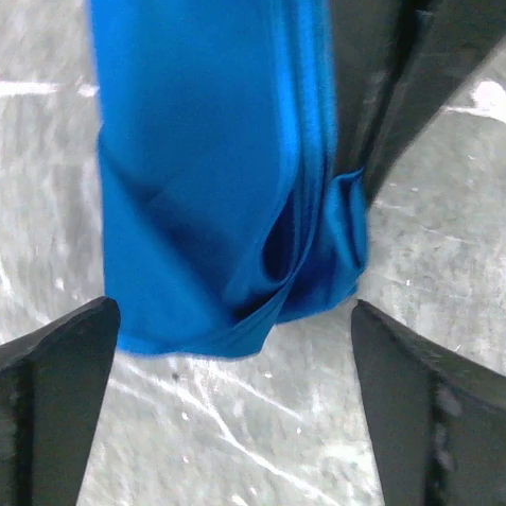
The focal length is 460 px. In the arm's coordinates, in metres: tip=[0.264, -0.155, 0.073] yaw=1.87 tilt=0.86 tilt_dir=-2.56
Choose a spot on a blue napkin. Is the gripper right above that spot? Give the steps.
Blue napkin: at (234, 225)
Going straight down, the gripper lands at: (257, 295)
Gap right in the image: about -0.018 m
Gap up in the image: about 0.026 m
Image right, in the arm's axes = (cos(yaw), sin(yaw)) = (cos(1.87), sin(1.87)) = (-0.295, 0.956)
Image up, in the arm's axes = (-sin(yaw), cos(yaw)) = (-0.956, -0.295)
Move = gap right * image right + gap up * image up = -0.018 * (-0.295, 0.956) + 0.026 * (-0.956, -0.295) = (-0.020, -0.025) m
New position = tip + move = (0.264, -0.155) + (-0.020, -0.025) = (0.244, -0.180) m
Length of the move = sqrt((-0.020)^2 + (-0.025)^2) = 0.032 m
Lined up (within 0.02 m)? 0.032 >= 0.02, so no
